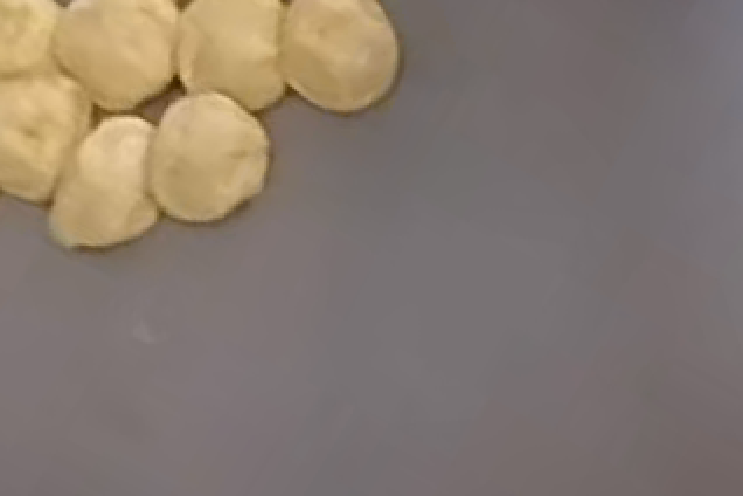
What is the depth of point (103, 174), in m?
0.572
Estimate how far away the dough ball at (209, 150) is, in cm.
58.1
